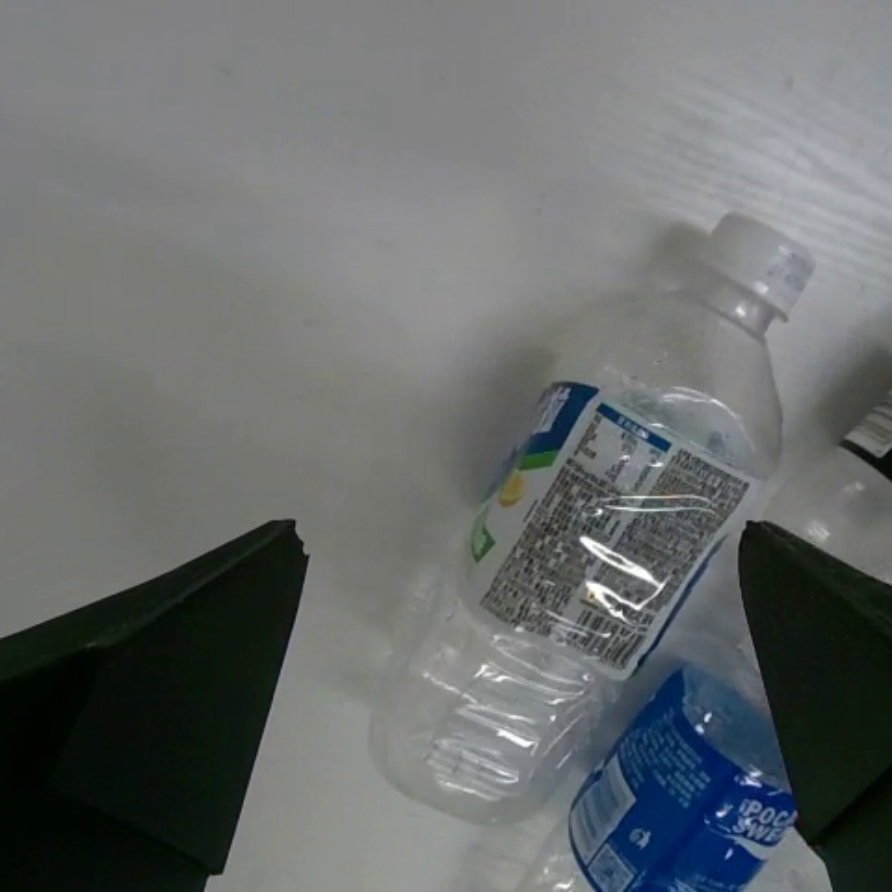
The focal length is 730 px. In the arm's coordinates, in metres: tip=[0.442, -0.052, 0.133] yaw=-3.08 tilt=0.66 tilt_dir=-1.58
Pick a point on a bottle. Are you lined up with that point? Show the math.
Bottle: pixel (645, 456)
Going straight down, the gripper lands at: (514, 463)
Offset right in the picture ≈ 0.034 m
Offset up in the picture ≈ 0.006 m
Picture right, in the arm's axes = (cos(yaw), sin(yaw)) = (cos(-3.08), sin(-3.08)) = (-0.998, -0.062)
Picture up, in the arm's axes = (-sin(yaw), cos(yaw)) = (0.062, -0.998)
Move = offset right × picture right + offset up × picture up = 0.034 × (-0.998, -0.062) + 0.006 × (0.062, -0.998) = (-0.034, -0.008) m
Goal = tip + move = (0.442, -0.052) + (-0.034, -0.008) = (0.408, -0.060) m
Length of the move = √((-0.034)² + (-0.008)²) = 0.035 m
Lined up (within 0.02 m)? 0.035 ≥ 0.02, so no
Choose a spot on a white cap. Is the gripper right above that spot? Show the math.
White cap: pixel (746, 249)
Going straight down, the gripper lands at: (514, 463)
Offset right in the picture ≈ 0.068 m
Offset up in the picture ≈ 0.059 m
Picture right, in the arm's axes = (cos(yaw), sin(yaw)) = (cos(-3.08), sin(-3.08)) = (-0.998, -0.062)
Picture up, in the arm's axes = (-sin(yaw), cos(yaw)) = (0.062, -0.998)
Move = offset right × picture right + offset up × picture up = 0.068 × (-0.998, -0.062) + 0.059 × (0.062, -0.998) = (-0.064, -0.063) m
Goal = tip + move = (0.442, -0.052) + (-0.064, -0.063) = (0.378, -0.115) m
Length of the move = √((-0.064)² + (-0.063)²) = 0.090 m
Lined up (within 0.02 m)? 0.090 ≥ 0.02, so no
